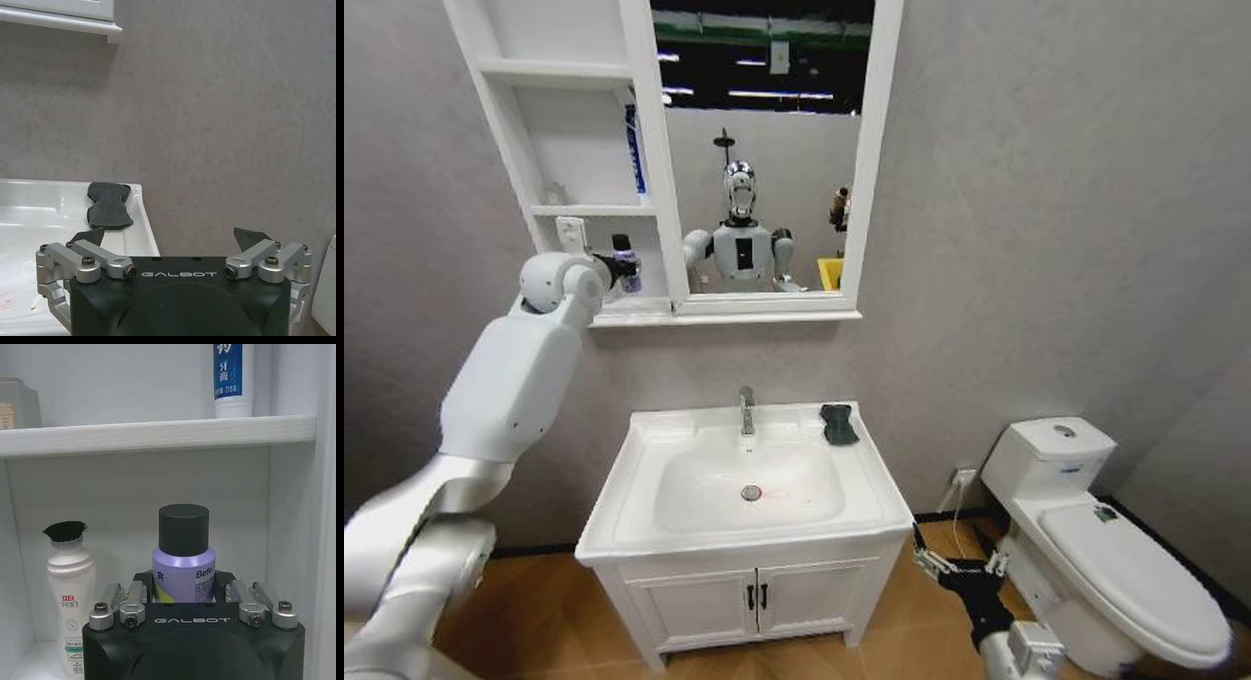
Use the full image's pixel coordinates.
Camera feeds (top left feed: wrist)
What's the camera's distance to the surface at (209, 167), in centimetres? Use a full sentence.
The estimated depth of the surface at (209, 167) from the camera is 81.5cm.

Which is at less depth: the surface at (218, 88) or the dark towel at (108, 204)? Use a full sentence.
From the camera's viewpoint, the closer of the surface at (218, 88) and the dark towel at (108, 204) is the dark towel at (108, 204).

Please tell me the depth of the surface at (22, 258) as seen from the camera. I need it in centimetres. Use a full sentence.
The camera sees the surface at (22, 258) at a depth of 59.6cm.

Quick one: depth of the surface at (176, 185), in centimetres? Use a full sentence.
The image puts the surface at (176, 185) at a depth of 80.7cm.

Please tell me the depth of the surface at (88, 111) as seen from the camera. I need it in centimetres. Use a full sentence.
From where the picture was taken, the surface at (88, 111) is about 69.9cm away.

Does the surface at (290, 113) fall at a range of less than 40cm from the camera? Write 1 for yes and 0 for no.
0

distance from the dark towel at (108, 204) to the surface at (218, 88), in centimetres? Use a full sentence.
Measured in 3D, the distance from the dark towel at (108, 204) to the surface at (218, 88) is 43.1cm.

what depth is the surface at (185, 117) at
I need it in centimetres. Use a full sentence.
The surface at (185, 117) lies at roughly 76.1cm from the camera.

